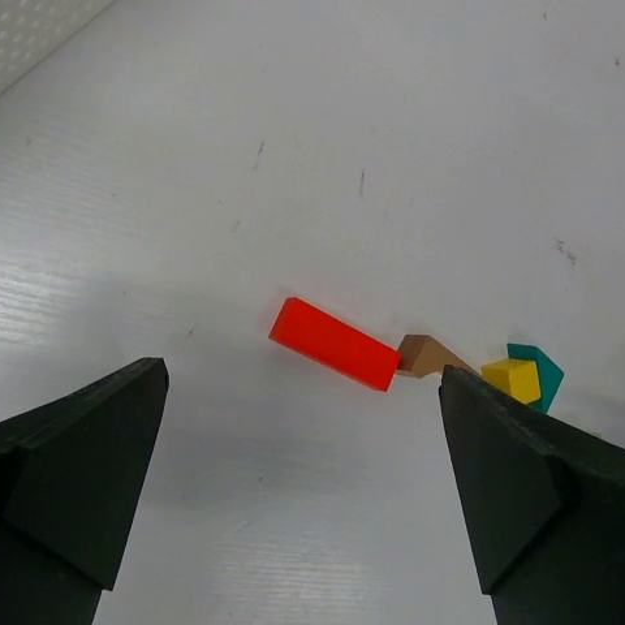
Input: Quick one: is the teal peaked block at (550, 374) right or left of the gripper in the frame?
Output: right
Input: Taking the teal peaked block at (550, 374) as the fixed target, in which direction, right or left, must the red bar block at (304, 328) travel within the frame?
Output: right
